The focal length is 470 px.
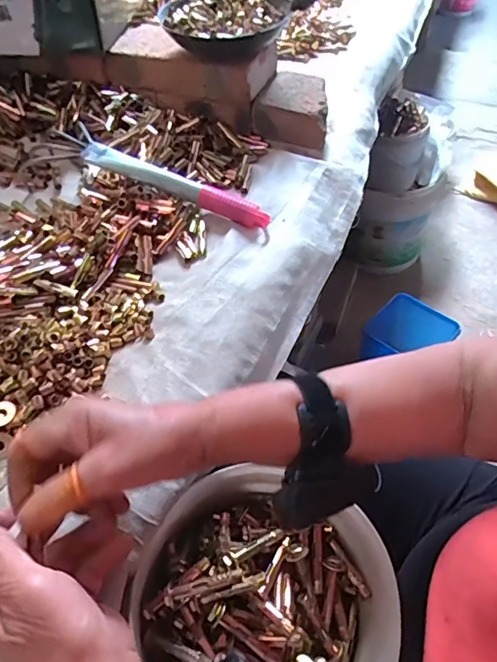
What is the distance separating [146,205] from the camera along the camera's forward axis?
0.539 meters

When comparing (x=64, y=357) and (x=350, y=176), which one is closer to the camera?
(x=64, y=357)

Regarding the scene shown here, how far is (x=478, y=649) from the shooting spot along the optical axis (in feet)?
0.822

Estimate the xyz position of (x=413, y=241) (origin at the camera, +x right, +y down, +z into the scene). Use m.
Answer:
(0.404, -0.220, 1.152)

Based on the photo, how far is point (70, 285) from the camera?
480 millimetres

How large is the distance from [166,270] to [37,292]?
0.131 metres

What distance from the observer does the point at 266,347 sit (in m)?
0.487

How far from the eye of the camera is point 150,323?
0.464 m

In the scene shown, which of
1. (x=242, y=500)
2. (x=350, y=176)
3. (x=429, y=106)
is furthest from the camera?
(x=429, y=106)

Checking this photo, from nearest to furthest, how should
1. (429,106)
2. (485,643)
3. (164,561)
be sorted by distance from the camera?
1. (485,643)
2. (164,561)
3. (429,106)

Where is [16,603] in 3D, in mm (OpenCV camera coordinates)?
(-117, 138, 238)

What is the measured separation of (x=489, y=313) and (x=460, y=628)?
0.999 m

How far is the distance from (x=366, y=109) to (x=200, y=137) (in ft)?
0.917

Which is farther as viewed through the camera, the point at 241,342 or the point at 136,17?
the point at 136,17

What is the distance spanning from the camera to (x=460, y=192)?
4.764 ft

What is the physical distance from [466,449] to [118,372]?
0.297 metres

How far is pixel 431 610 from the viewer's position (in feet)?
0.961

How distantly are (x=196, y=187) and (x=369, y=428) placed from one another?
1.174 ft

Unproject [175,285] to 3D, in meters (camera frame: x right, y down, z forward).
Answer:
(-0.077, -0.049, 0.498)

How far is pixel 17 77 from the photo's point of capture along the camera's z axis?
71.8 centimetres

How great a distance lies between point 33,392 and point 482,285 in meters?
1.125

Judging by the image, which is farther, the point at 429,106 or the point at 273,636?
the point at 429,106

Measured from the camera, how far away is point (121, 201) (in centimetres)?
53.4
